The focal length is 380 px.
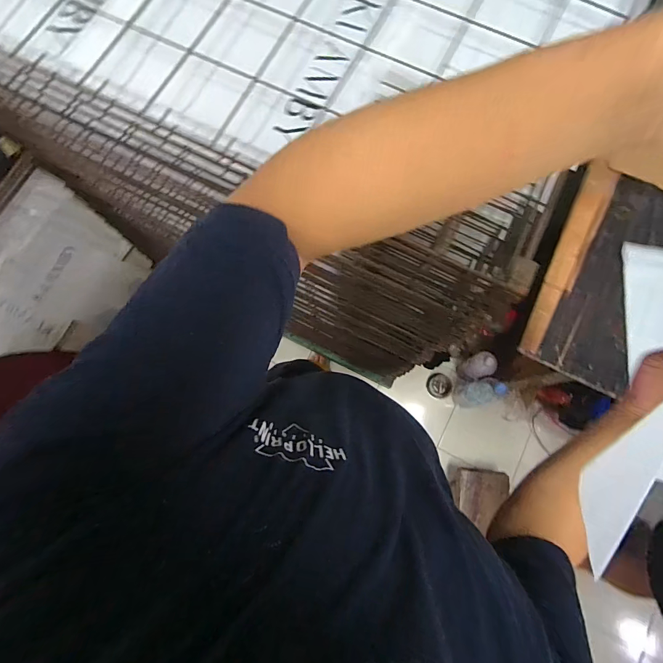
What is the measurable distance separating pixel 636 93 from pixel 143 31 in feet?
1.949

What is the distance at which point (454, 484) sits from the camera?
1.310 m

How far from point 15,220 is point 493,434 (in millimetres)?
1957

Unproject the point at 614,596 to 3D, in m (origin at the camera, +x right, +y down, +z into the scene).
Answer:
(1.004, 0.939, 1.343)

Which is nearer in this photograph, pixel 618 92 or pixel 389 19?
pixel 618 92

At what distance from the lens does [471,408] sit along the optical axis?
1405 millimetres

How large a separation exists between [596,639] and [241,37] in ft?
6.610

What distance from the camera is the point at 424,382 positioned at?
1450mm

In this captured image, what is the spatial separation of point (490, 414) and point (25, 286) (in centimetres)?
194.8

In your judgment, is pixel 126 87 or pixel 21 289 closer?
pixel 126 87

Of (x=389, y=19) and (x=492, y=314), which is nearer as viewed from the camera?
(x=389, y=19)

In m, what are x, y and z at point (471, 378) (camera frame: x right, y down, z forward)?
(0.534, 0.180, 1.449)

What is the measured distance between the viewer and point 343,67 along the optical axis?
510 millimetres

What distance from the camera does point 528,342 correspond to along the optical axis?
30.02 inches

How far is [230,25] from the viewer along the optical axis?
0.530 metres

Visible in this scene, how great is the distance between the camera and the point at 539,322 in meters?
0.760

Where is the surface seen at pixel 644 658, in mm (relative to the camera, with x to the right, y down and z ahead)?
(1042, 1087, 1259)

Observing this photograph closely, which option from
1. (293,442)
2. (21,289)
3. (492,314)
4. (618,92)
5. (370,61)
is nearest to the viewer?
(618,92)

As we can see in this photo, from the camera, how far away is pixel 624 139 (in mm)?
176

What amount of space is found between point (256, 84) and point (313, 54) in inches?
3.96

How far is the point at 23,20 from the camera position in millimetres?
531

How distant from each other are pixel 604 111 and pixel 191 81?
520 mm

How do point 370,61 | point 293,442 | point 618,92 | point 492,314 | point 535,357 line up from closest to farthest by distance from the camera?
point 618,92, point 293,442, point 370,61, point 535,357, point 492,314
